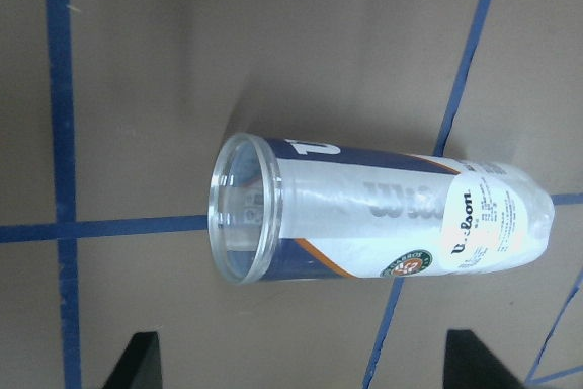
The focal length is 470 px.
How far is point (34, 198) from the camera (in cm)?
23.7
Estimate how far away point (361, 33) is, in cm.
26.6
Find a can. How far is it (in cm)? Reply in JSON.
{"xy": [381, 223], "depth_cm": 23.7}
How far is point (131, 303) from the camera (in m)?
0.286
